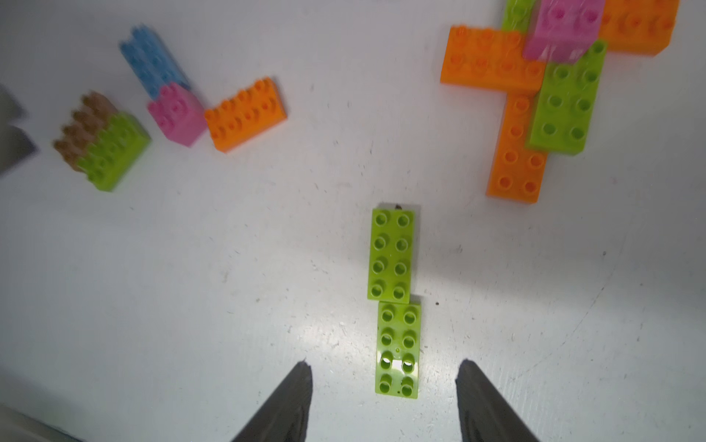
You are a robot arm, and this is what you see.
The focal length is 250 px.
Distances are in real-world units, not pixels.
The distance of the spot at (x=134, y=220) from the spot at (x=363, y=109) is about 22.1 cm.
Looking through the camera, the spot at (x=494, y=21) is about 17.2 cm away.
From where the picture was taken, the spot at (x=260, y=51) is about 19.6 cm away.
The depth of the spot at (x=160, y=111) is 20.4 cm.
Of the spot at (x=363, y=109) and the spot at (x=134, y=220), the one in front from the camera's view is the spot at (x=363, y=109).
The spot at (x=218, y=420) sits 21.0 cm from the camera.
Along the camera's viewing axis, the spot at (x=304, y=283) is 19.3 cm out.
